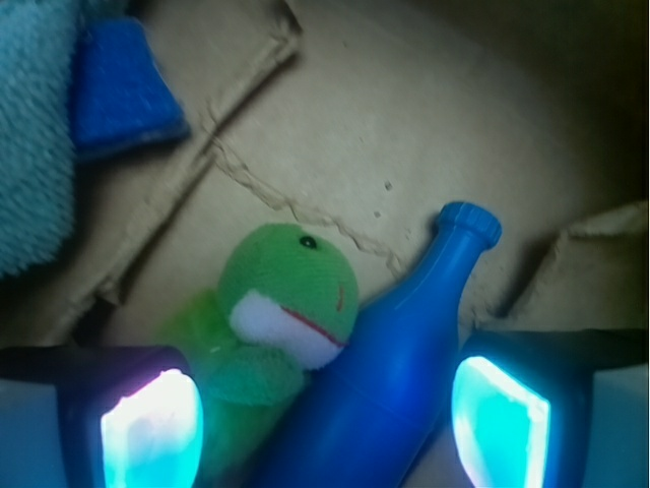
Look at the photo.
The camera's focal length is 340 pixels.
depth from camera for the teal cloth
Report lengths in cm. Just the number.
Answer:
6.1
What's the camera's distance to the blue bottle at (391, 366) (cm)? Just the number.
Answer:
7.8
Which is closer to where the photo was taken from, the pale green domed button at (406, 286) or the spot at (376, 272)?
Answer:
Can't see any pale green domed button.
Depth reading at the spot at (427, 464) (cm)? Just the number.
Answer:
9.5
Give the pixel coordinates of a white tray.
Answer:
Not in this picture.
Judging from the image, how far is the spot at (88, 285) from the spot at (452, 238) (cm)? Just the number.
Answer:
9.4
